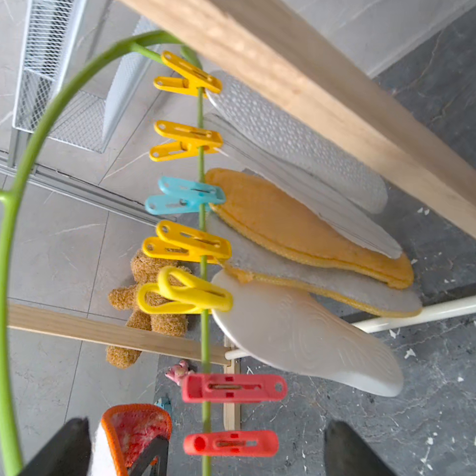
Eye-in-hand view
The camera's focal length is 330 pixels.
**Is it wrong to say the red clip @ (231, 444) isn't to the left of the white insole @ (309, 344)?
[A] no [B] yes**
[B] yes

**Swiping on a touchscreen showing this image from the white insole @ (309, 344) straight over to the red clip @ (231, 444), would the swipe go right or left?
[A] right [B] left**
[B] left

